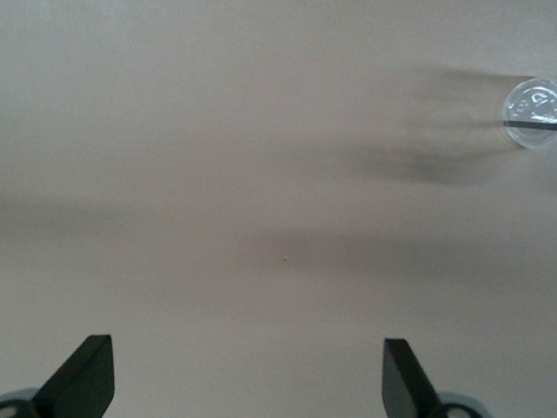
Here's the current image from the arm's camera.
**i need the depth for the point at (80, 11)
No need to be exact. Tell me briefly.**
38 centimeters or so.

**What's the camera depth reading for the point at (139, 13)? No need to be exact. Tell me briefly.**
About 38 centimeters.

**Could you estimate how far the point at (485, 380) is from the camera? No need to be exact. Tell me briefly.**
Close to 49 centimeters.

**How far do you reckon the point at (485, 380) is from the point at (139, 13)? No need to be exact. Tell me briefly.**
Straight line: 49 centimeters.

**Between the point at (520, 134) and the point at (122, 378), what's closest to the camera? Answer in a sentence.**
The point at (520, 134) is closer.

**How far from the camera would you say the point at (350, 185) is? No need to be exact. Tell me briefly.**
Depth: 42 centimeters.

